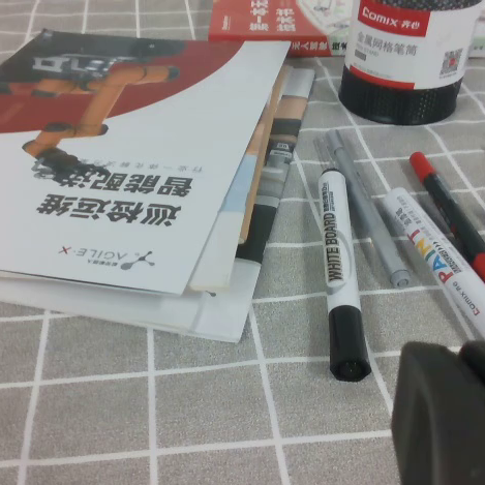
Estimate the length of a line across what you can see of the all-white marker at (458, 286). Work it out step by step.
Actual size ≈ 1.7 cm
Opposite edges: (447, 295), (476, 272)
Size in pixels = √((476 − 447)² + (295 − 272)²) = 37 px
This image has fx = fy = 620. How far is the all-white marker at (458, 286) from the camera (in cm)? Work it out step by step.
Distance from the camera = focal length × actual size / size in pixels = 620 × 1.7 / 37 = 28.5 cm
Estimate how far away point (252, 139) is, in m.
0.39
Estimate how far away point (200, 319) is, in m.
0.29
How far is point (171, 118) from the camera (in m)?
0.41
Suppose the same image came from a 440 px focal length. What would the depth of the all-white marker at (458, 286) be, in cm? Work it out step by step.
Distance from the camera = focal length × actual size / size in pixels = 440 × 1.7 / 37 = 20.2 cm
